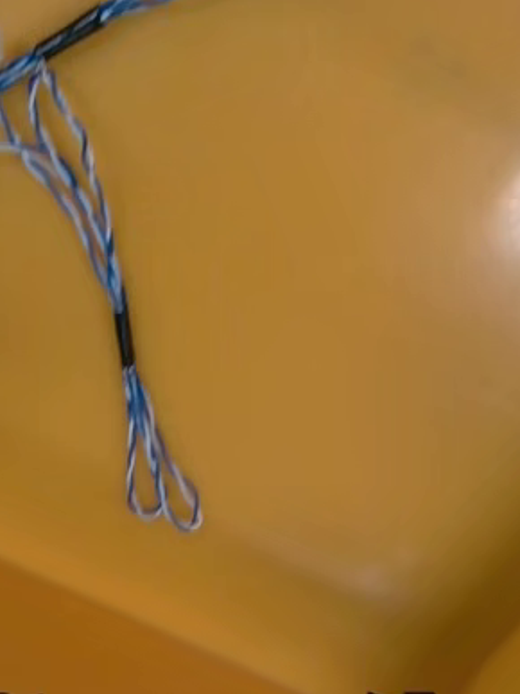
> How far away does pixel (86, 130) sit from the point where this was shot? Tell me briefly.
From where the picture was taken, pixel (86, 130) is about 19.4 centimetres away.
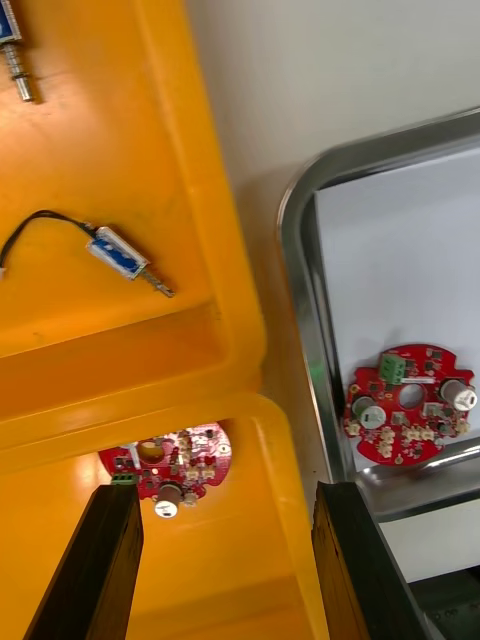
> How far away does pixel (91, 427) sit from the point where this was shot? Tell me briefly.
From where the picture was taken, pixel (91, 427) is about 18.6 centimetres away.
